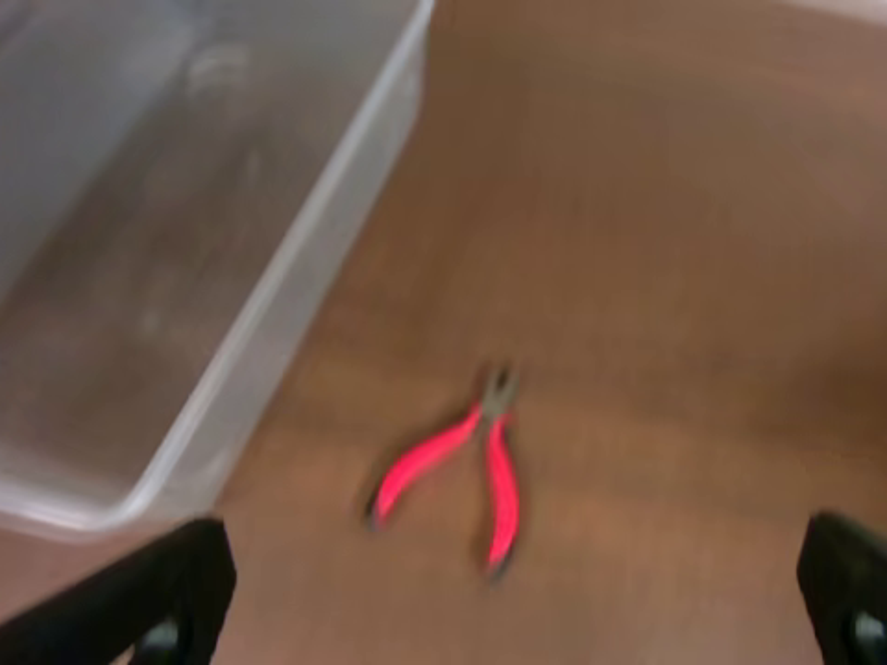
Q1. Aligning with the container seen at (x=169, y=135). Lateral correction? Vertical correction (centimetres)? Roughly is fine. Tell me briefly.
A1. Slide 23 centimetres to the left and 2 centimetres up.

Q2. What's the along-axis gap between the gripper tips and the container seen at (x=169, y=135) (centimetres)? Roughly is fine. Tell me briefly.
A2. Approximately 33 centimetres.

